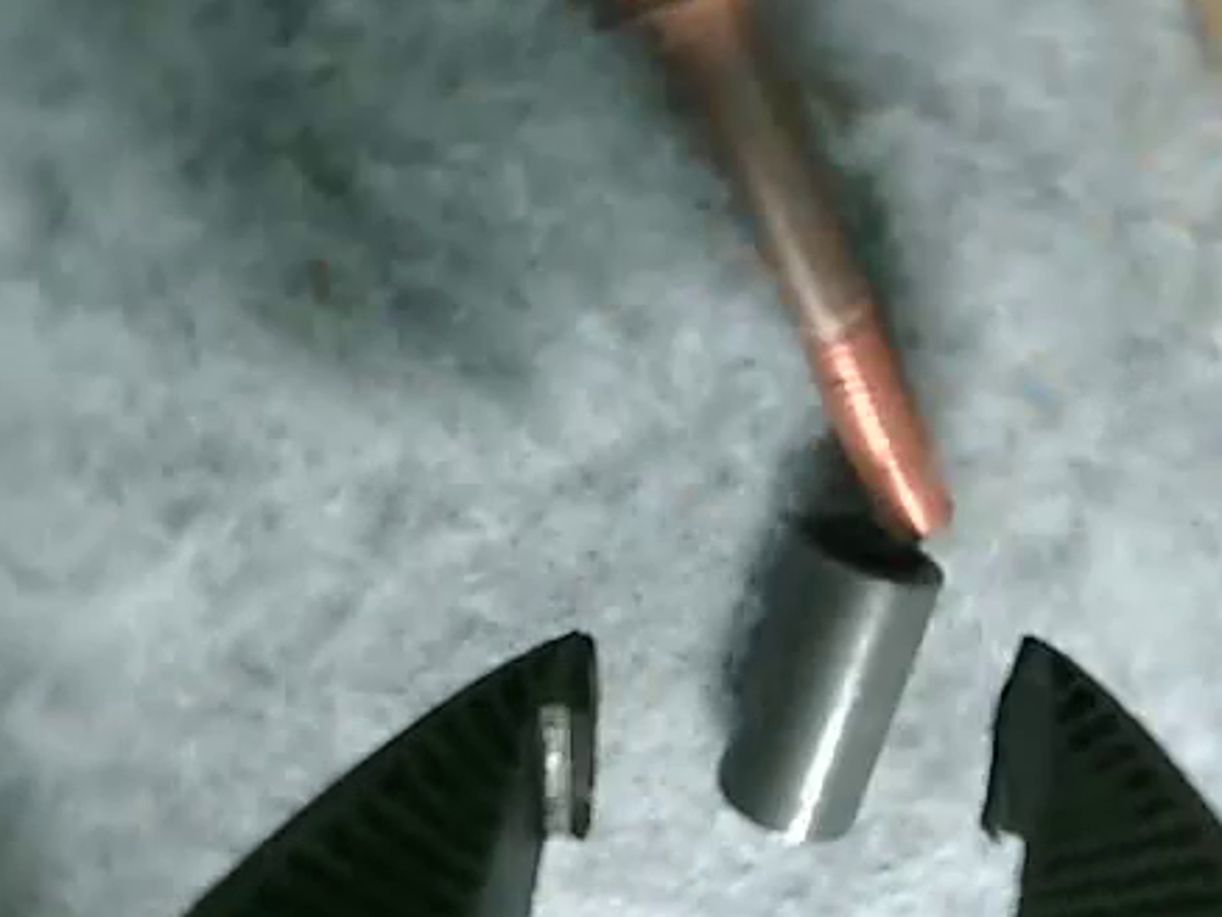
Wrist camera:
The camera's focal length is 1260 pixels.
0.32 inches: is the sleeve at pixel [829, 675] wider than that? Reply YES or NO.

YES.

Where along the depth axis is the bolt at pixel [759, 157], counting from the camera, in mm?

134

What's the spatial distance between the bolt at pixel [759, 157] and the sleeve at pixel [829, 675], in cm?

5.9

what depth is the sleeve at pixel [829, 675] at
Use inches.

5.7

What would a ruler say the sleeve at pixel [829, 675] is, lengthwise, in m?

0.038

